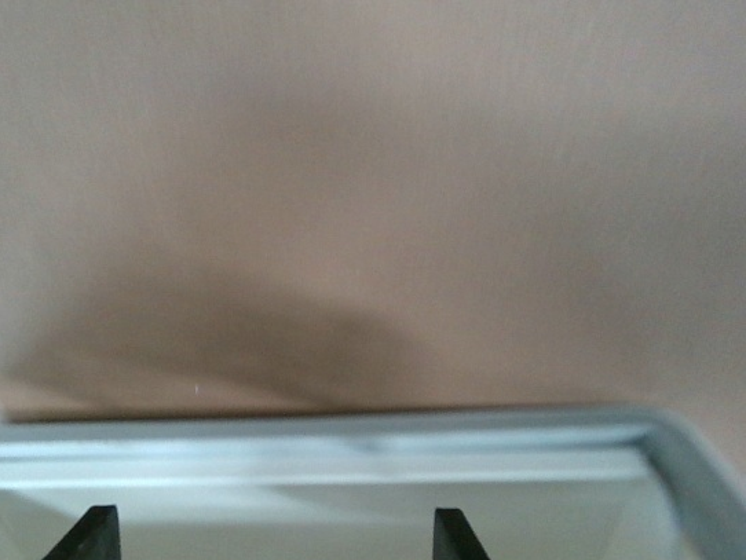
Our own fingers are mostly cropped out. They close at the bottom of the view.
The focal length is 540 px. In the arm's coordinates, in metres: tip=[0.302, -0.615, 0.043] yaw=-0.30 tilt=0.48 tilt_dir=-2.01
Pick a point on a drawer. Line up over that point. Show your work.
Drawer: pixel (278, 438)
Where the gripper would land: (285, 471)
Gap right in the picture: about -0.004 m
Gap up in the picture: about 0.005 m
Picture right, in the arm's axes = (cos(yaw), sin(yaw)) = (cos(-0.30), sin(-0.30)) = (0.955, -0.296)
Picture up, in the arm's axes = (-sin(yaw), cos(yaw)) = (0.296, 0.955)
Move = gap right * picture right + gap up * picture up = -0.004 * (0.955, -0.296) + 0.005 * (0.296, 0.955) = (-0.002, 0.006) m
New position = tip + move = (0.302, -0.615) + (-0.002, 0.006) = (0.300, -0.609) m
Distance to move = sqrt((-0.002)^2 + 0.006^2) = 0.006 m
Lined up before the move (within 0.02 m)? 0.006 < 0.02, so yes
